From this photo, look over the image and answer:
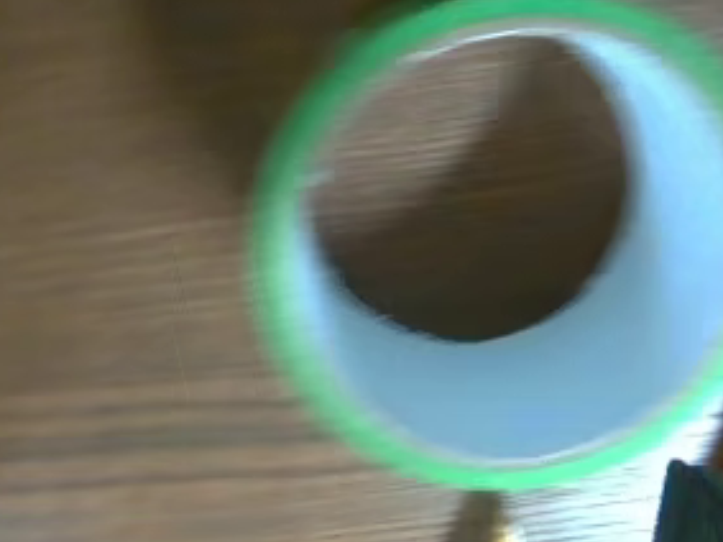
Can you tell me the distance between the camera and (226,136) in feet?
0.59

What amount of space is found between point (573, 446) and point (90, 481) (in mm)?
122

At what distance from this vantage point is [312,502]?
0.22 meters

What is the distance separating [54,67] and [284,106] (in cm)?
5.1

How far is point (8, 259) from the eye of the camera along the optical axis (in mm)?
189

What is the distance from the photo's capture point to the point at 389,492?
21.6cm

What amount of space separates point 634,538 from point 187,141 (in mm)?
153

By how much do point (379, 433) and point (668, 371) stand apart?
0.05m

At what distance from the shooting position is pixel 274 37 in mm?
174

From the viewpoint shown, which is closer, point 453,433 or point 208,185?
point 453,433

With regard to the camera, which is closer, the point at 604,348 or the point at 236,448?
the point at 604,348

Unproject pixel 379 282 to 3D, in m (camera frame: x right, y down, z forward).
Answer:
(0.004, 0.002, 0.195)

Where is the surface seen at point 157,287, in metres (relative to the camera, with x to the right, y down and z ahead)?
(-0.048, 0.004, 0.193)

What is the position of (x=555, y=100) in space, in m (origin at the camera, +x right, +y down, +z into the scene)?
(0.043, -0.038, 0.182)

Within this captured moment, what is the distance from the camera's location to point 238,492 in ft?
0.70

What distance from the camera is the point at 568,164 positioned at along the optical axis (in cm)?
18.8

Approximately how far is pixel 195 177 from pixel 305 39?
3.9 centimetres

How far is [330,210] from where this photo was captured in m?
0.19

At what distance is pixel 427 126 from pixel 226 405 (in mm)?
83

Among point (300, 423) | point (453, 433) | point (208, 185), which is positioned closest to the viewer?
point (453, 433)

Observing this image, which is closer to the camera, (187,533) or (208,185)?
(208,185)

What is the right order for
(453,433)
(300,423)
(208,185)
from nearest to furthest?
(453,433), (208,185), (300,423)

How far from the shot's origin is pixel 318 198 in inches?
7.37
